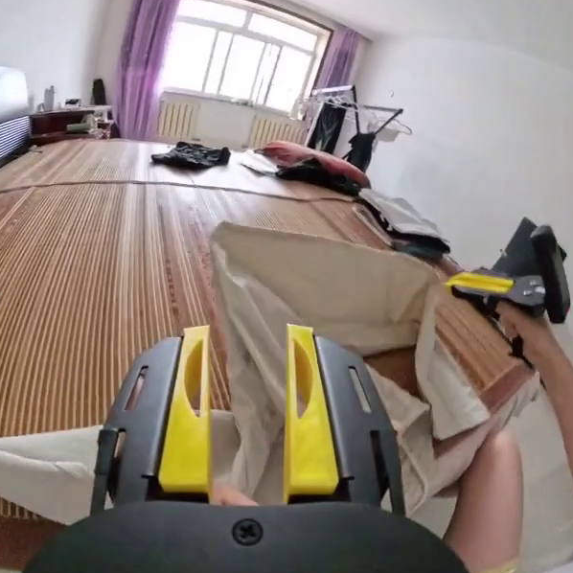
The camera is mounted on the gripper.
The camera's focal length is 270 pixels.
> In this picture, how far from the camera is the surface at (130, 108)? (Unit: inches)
That's 139.8 inches.
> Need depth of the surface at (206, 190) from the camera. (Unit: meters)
It's 1.193 meters away.
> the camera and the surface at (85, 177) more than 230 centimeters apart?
No.
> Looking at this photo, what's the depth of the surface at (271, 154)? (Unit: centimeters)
That's 201.9 centimeters.
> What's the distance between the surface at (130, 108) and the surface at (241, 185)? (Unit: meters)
Around 3.996 meters.
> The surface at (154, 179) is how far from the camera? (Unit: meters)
1.153 meters.
